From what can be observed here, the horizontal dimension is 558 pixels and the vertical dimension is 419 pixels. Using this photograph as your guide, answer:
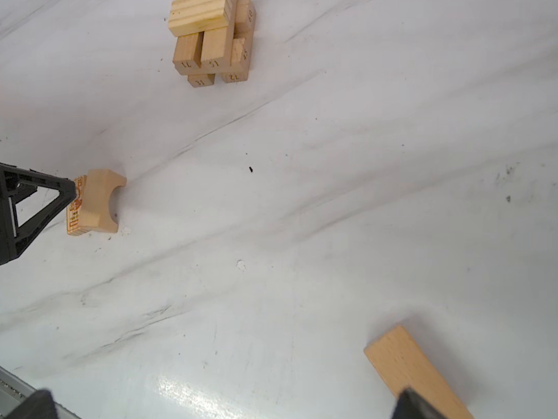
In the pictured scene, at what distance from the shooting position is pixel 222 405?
0.28m

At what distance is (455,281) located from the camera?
0.26 meters

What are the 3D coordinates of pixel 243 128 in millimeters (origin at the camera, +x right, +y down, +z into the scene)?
(-37, -74, 337)

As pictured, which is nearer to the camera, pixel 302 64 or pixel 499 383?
pixel 499 383

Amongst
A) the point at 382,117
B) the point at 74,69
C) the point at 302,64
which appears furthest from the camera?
the point at 74,69

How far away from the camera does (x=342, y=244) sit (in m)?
0.29

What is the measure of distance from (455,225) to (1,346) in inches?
18.94

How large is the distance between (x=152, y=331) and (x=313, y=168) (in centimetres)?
20.5

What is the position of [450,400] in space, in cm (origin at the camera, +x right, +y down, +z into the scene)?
(9.7, 10.4, 22.0)

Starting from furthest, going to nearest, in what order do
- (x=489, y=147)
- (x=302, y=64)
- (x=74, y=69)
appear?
(x=74, y=69), (x=302, y=64), (x=489, y=147)

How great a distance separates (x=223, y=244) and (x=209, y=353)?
90 millimetres

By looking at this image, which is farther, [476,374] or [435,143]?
[435,143]

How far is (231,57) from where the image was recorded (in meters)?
0.32

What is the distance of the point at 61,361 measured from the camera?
0.33m

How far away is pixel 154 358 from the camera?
0.31 metres

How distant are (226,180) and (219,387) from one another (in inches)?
6.77

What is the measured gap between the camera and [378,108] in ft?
1.00

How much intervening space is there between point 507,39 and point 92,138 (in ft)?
1.35

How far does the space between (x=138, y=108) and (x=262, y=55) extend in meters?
0.15

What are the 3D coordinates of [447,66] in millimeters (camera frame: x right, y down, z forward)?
(128, -105, 298)

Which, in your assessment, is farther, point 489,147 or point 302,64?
point 302,64

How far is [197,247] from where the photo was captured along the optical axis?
0.32m

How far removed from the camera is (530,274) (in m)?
0.25
